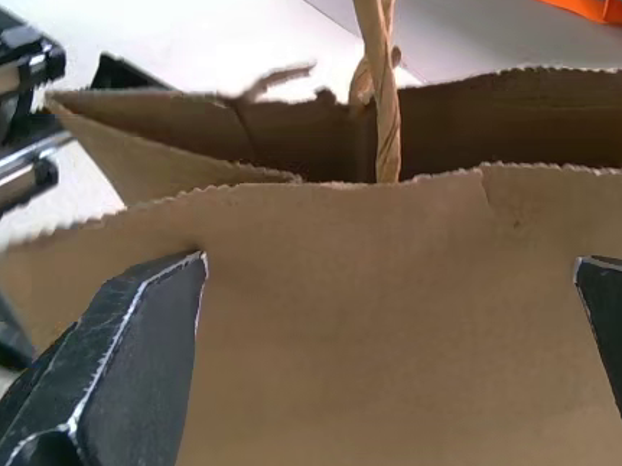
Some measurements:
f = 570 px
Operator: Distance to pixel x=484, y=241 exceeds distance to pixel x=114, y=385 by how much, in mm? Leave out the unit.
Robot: 36
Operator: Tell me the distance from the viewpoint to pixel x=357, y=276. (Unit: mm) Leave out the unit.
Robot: 107
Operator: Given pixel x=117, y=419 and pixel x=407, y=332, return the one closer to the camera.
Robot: pixel x=117, y=419
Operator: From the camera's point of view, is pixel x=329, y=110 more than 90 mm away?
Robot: Yes.
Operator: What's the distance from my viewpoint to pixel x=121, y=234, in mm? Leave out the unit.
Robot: 104
